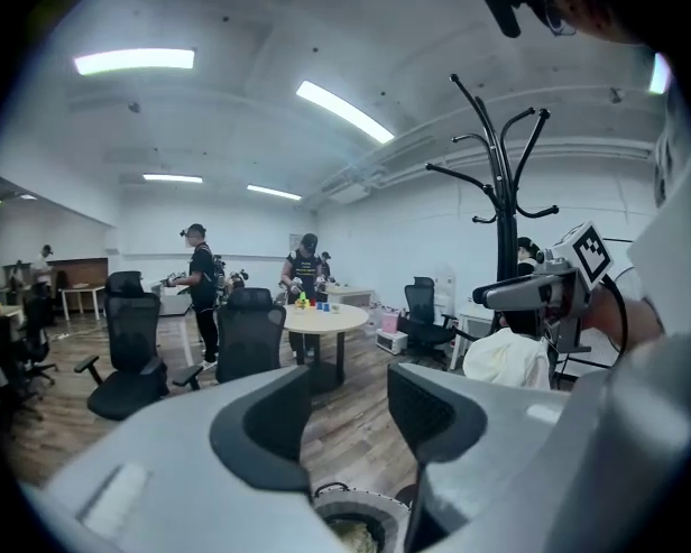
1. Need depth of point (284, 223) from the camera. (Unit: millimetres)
4650 mm
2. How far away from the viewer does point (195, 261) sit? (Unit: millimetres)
1407 mm
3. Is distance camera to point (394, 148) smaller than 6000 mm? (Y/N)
Y
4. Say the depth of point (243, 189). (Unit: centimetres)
374 cm
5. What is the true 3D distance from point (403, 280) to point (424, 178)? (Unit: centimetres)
185 cm
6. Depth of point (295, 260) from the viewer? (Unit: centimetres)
195 cm
